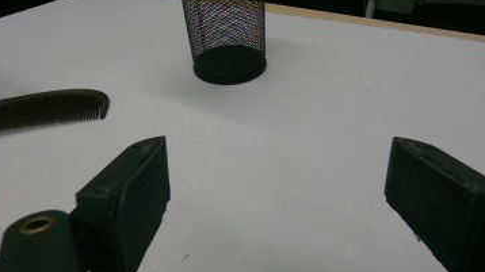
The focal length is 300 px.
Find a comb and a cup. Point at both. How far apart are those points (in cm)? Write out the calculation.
Comb: at (39, 108), depth ≈ 27.7 cm
Cup: at (228, 30), depth ≈ 26.9 cm
Offset across the image ≈ 19.3 cm
Depth offset = 27.7 − 26.9 = 0.8 cm
Straight-line distance = √(offset across the image² + depth offset²) = √(19.3² + 0.8²) = 19.3 cm
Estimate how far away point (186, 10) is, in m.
0.274
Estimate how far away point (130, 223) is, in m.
0.067
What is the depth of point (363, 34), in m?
0.385
